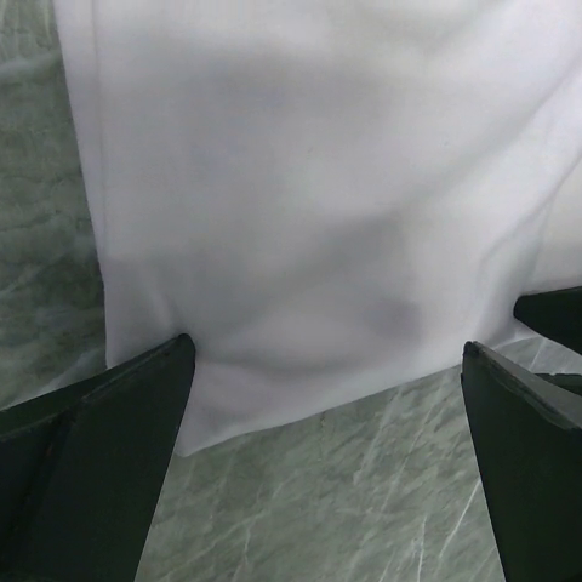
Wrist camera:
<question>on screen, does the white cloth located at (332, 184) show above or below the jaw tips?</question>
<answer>above</answer>
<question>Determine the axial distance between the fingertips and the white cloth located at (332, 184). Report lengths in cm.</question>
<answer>4.5</answer>
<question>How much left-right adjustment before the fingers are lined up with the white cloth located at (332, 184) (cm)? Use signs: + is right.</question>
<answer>0.2</answer>
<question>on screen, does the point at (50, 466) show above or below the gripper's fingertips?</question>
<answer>below</answer>
